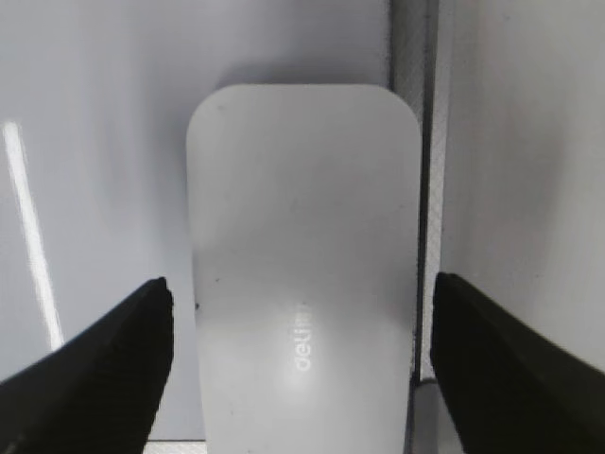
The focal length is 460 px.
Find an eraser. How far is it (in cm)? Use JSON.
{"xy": [303, 254], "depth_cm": 13.2}
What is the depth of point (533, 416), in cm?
7.0
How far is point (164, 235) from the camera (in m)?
0.168
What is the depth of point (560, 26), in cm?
14.8
